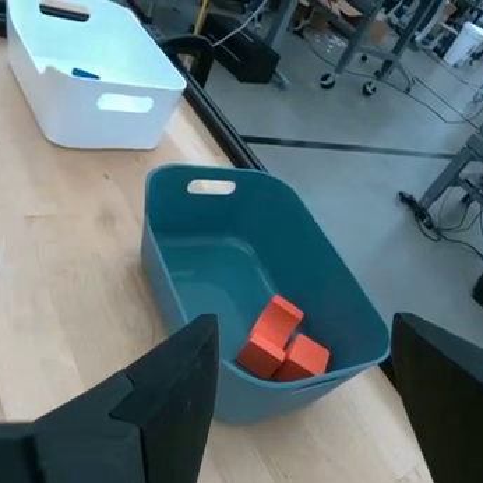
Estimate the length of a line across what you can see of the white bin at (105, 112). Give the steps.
Real span ≈ 16.6 cm
Edges: (16, 74), (179, 74)
Span in the image = 179 - 16 = 163 px
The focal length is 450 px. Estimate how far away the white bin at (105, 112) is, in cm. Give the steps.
Distance = focal length · real span / span in the image = 450 · 16.6 / 163 = 45.8 cm
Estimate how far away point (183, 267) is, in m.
0.399
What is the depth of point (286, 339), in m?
0.365
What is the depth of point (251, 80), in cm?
298.7
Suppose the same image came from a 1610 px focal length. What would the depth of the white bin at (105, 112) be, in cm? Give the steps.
Distance = focal length · real span / span in the image = 1610 · 16.6 / 163 = 164.0 cm
